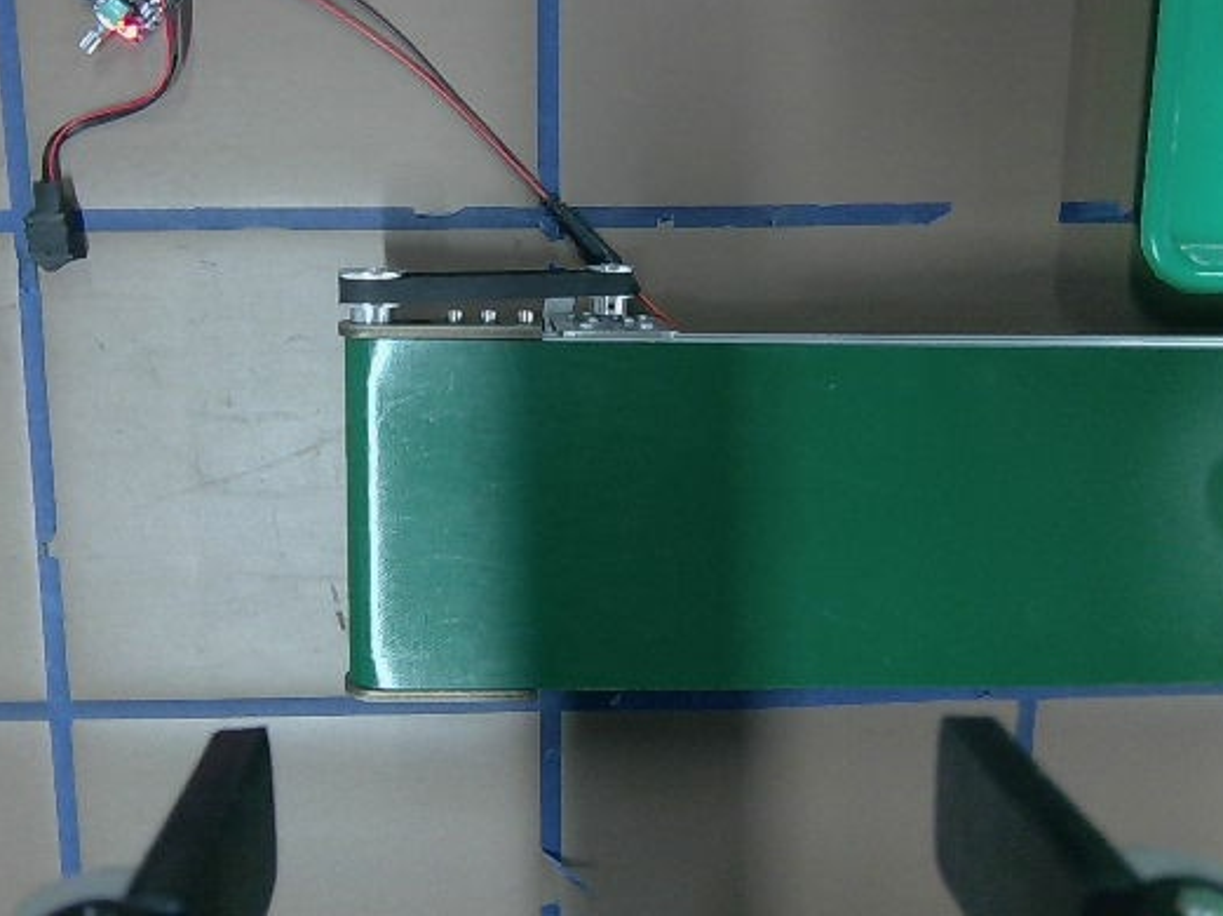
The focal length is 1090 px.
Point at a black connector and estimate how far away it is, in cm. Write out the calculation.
Position in the image: (52, 224)
Edge pixels: (56, 182), (56, 268)
Size in the image = 268 − 182 = 86 px
Physical size ≈ 3.8 cm
Distance = focal length × physical size ÷ size in the image = 1090 × 3.8 ÷ 86 = 48.2 cm
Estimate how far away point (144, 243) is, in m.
0.494
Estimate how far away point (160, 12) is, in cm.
47.2
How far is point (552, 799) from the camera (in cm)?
54.4
